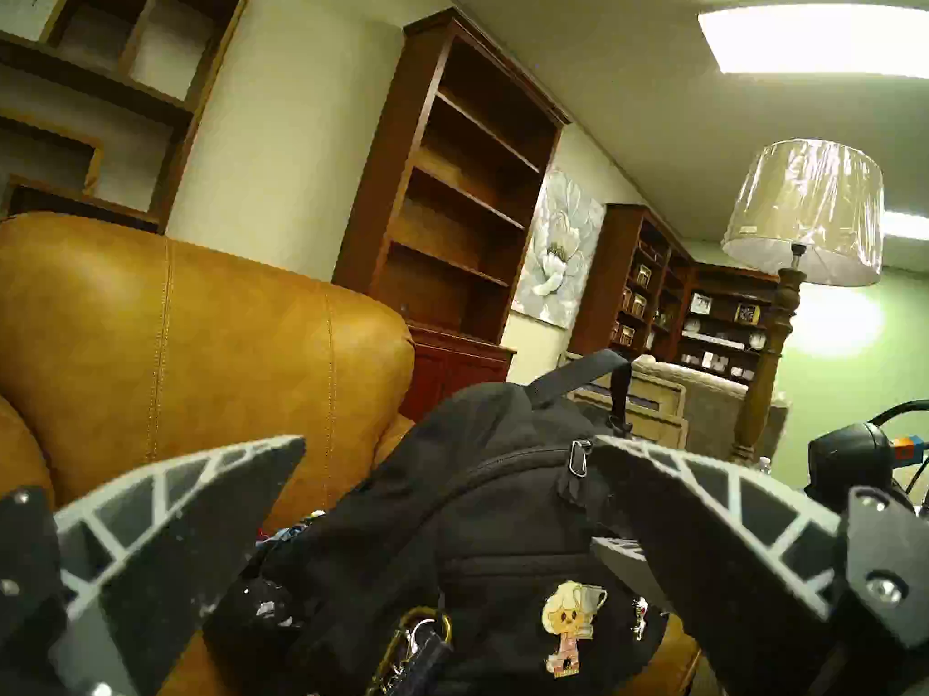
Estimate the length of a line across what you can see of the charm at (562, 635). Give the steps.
True size ≈ 5.2 cm
Edges: (549, 672), (581, 584)
Apparent size = √((581 - 549)² + (672 - 584)²) = 94 px
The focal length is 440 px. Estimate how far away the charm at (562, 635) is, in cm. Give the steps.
Distance from the camera = focal length × true size / apparent size = 440 × 5.2 / 94 = 24.3 cm
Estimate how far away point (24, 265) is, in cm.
51.3
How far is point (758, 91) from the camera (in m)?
2.041
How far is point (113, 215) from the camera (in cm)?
121.3
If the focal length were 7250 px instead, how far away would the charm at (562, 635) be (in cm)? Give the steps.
Distance from the camera = focal length × true size / apparent size = 7250 × 5.2 / 94 = 401.1 cm
